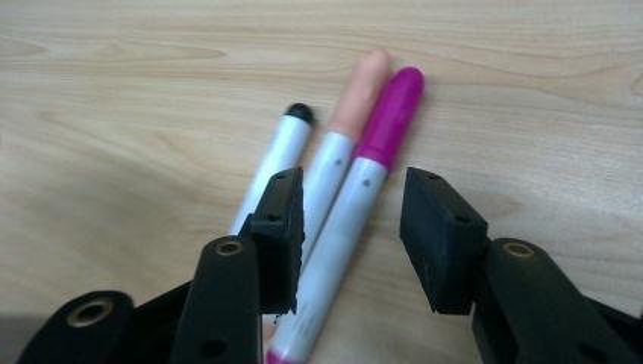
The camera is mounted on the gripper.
Let me check the distance from the peach-capped marker at column 352, row 97 to the black-tipped marker at column 284, row 143.

36 mm.

Please work out how wide the magenta-capped marker at column 379, row 143 is.

15 mm.

